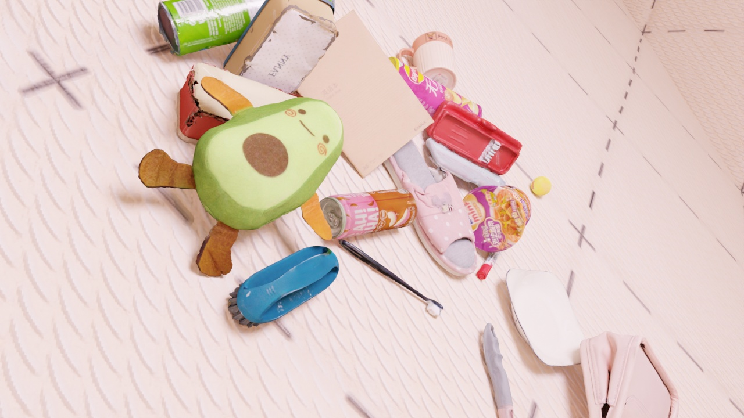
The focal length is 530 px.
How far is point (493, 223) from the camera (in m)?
0.84
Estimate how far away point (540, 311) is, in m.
0.85
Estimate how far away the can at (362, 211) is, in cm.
73.0
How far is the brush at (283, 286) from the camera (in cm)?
58.6
